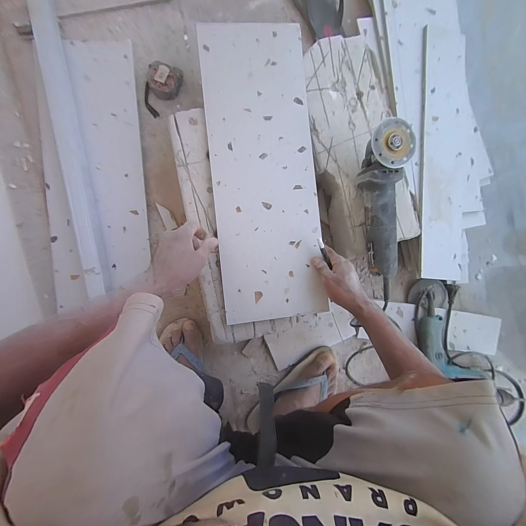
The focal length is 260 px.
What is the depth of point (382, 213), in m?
0.46
